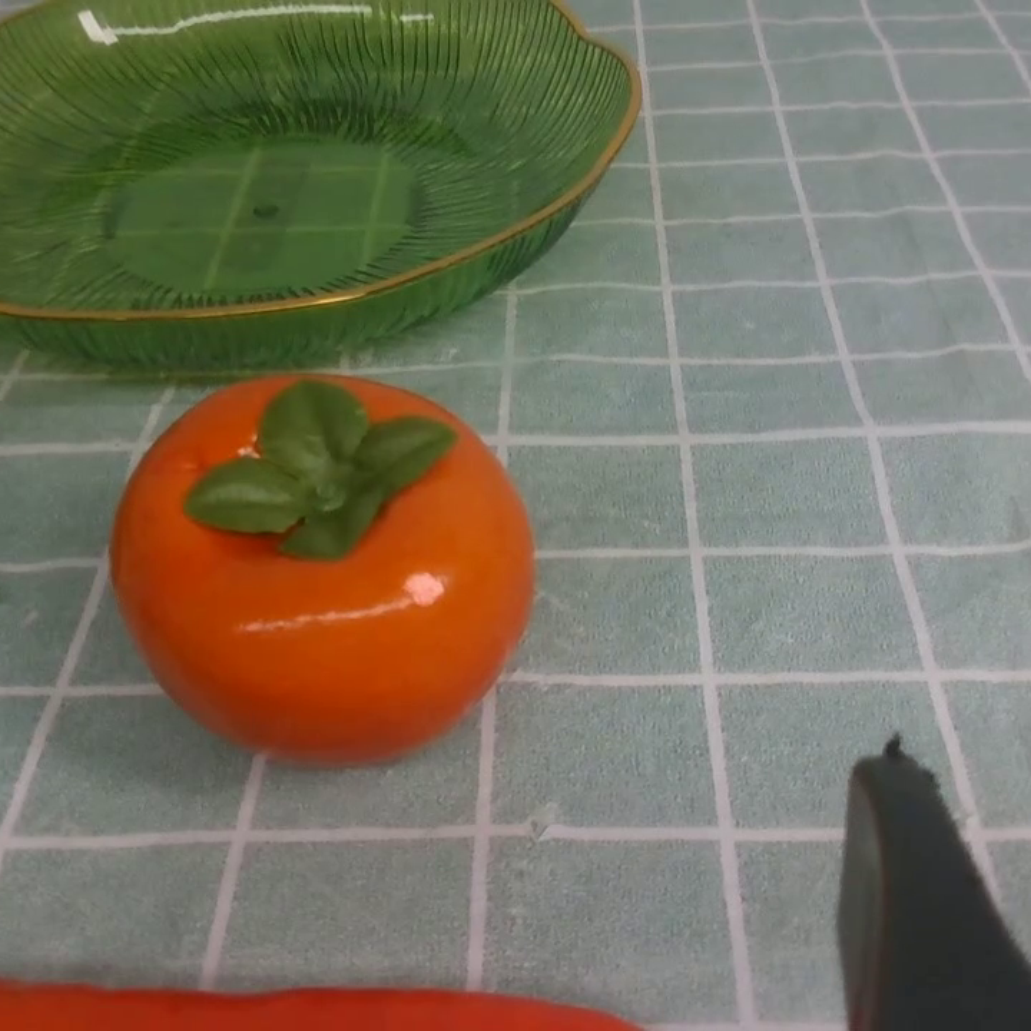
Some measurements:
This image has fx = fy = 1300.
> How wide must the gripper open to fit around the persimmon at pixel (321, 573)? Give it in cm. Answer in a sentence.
The persimmon at pixel (321, 573) is roughly 8 cm across.
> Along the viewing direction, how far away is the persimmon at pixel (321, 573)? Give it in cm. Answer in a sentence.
Relative to the camera, the persimmon at pixel (321, 573) sits at a depth of 24 cm.
